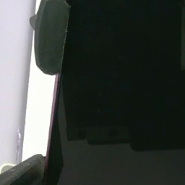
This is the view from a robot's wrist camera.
deeper of the spot at pixel column 37, row 139 and the dark screen located at column 149, row 87	spot at pixel column 37, row 139
depth of the spot at pixel column 61, row 17 (centimetres)	10
viewer distance to the spot at pixel column 158, row 24 (centimetres)	9
the dark screen located at column 149, row 87 / the spot at pixel column 61, row 17 distance (centimetres)	3
